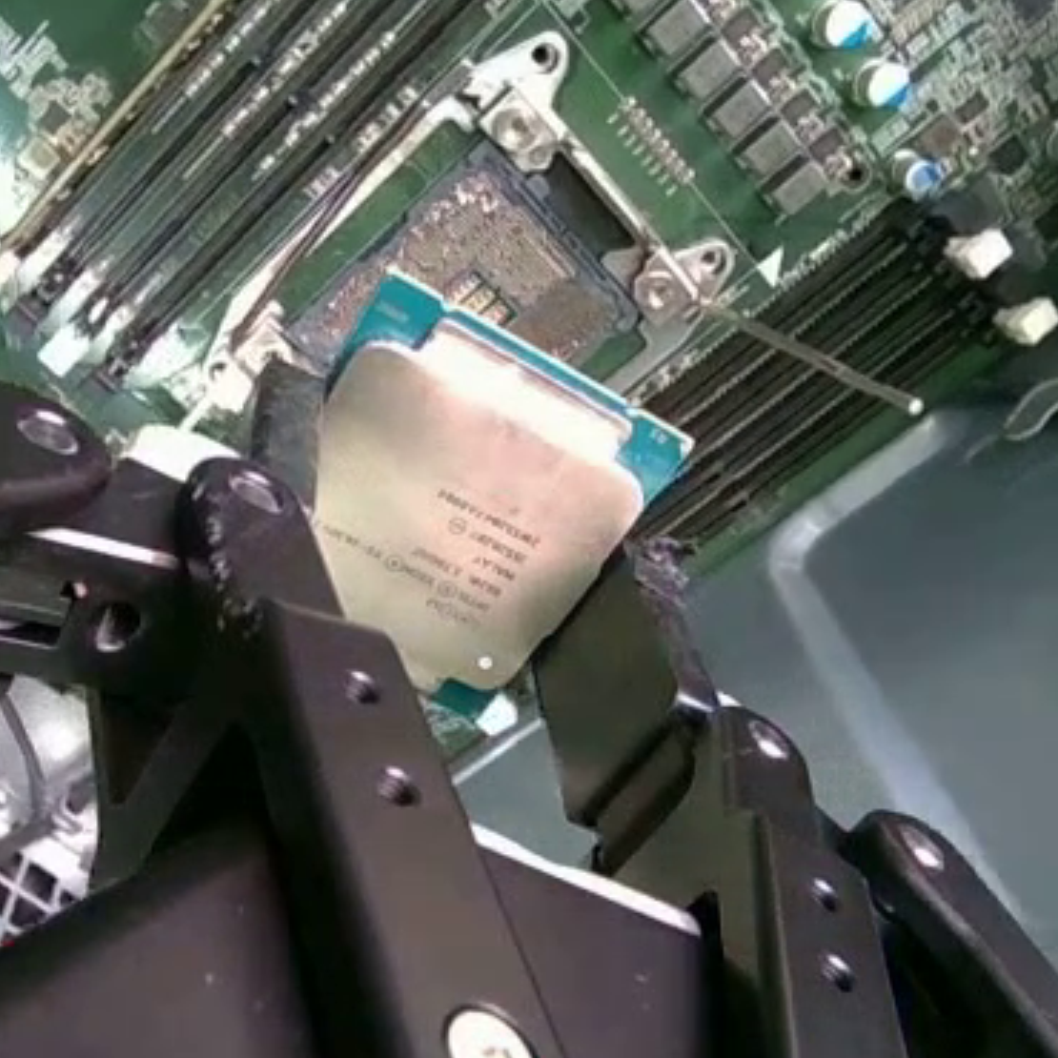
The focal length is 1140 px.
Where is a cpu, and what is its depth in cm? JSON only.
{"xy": [481, 507], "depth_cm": 14.4}
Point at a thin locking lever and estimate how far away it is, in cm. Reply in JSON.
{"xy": [810, 356], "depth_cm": 24.4}
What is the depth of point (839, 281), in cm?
24.1
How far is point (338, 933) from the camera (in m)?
0.067
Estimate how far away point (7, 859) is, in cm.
33.4
